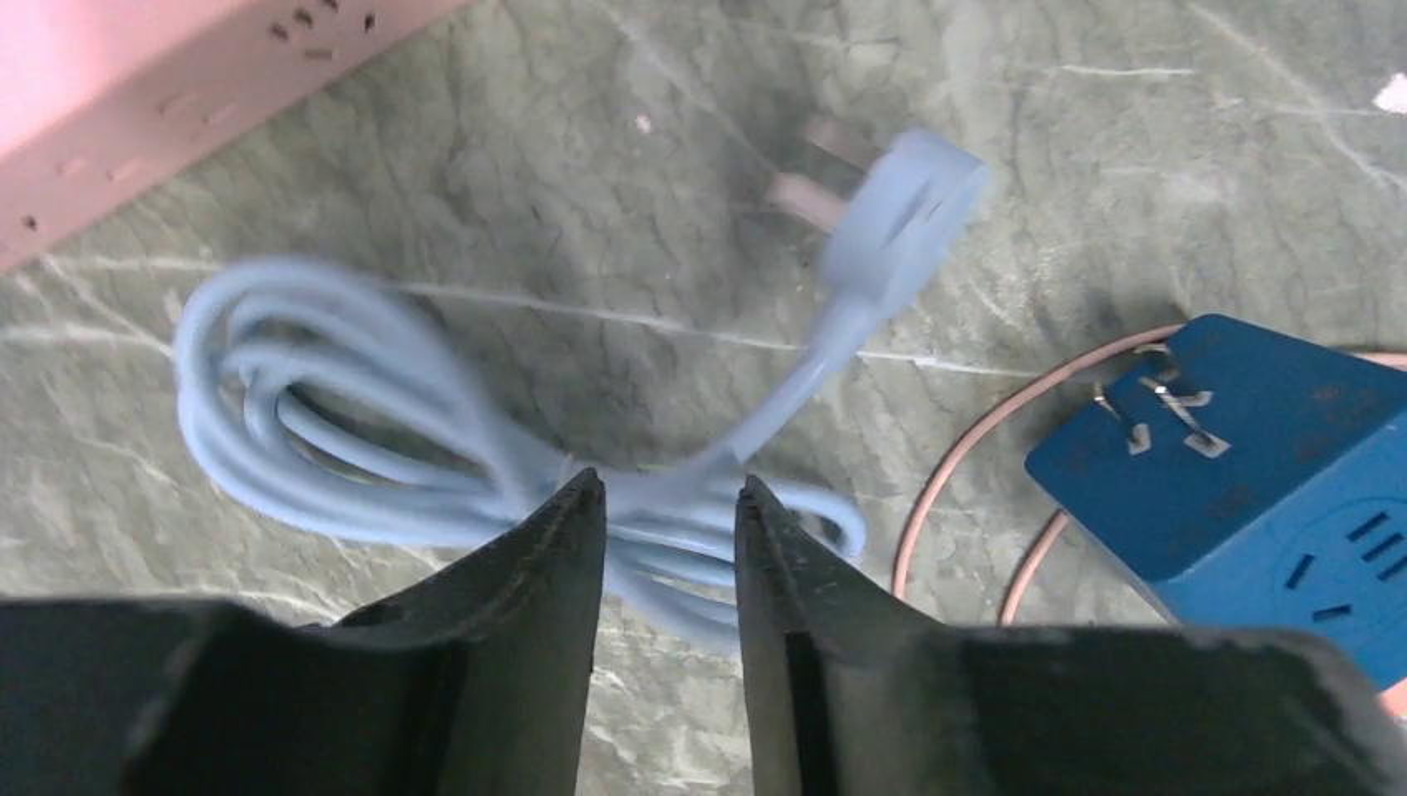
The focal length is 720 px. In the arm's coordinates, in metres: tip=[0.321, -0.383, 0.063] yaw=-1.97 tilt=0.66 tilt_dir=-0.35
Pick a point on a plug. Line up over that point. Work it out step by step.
Plug: pixel (1243, 513)
Going straight down, the gripper lands at: (688, 424)
Offset right in the picture ≈ 0.109 m
Offset up in the picture ≈ 0.001 m
Picture right, in the arm's axes = (cos(yaw), sin(yaw)) = (cos(-1.97), sin(-1.97)) = (-0.389, -0.921)
Picture up, in the arm's axes = (-sin(yaw), cos(yaw)) = (0.921, -0.389)
Move = offset right * picture right + offset up * picture up = 0.109 * (-0.389, -0.921) + 0.001 * (0.921, -0.389) = (-0.041, -0.101) m
Goal = tip + move = (0.321, -0.383) + (-0.041, -0.101) = (0.280, -0.484) m
Distance to move = sqrt((-0.041)^2 + (-0.101)^2) = 0.109 m
Lined up before moving (within 0.02 m)? 0.109 >= 0.02, so no
